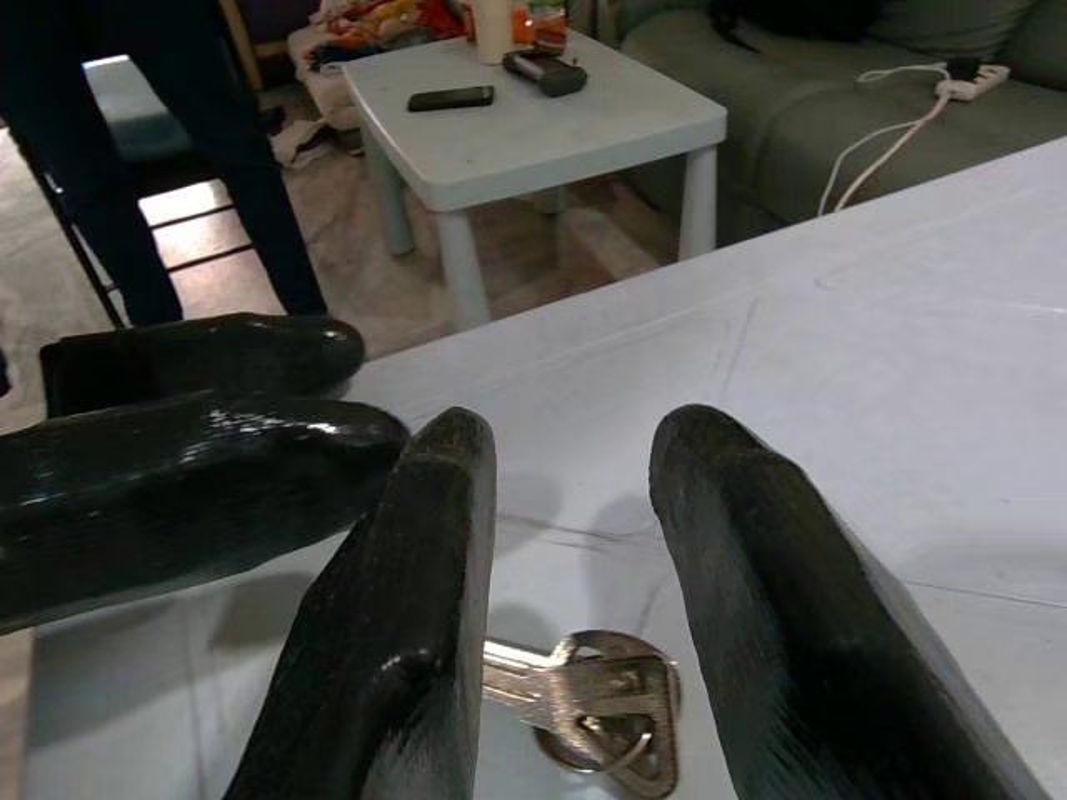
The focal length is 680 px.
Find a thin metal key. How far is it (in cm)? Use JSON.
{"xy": [597, 699], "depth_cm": 12.1}
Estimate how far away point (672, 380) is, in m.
0.194
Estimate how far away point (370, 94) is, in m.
1.117
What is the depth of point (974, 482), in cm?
16.1
